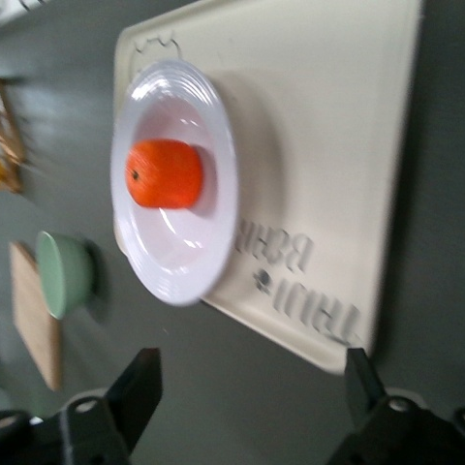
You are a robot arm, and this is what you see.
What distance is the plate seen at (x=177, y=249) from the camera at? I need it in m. Around 0.373 metres
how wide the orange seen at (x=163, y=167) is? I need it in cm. Around 6.8 centimetres
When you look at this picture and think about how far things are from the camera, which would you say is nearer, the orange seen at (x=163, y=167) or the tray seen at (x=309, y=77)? The tray
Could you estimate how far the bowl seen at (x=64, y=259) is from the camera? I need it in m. Around 0.559 metres
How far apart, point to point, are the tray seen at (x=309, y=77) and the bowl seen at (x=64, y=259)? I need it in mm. Around 473 millimetres
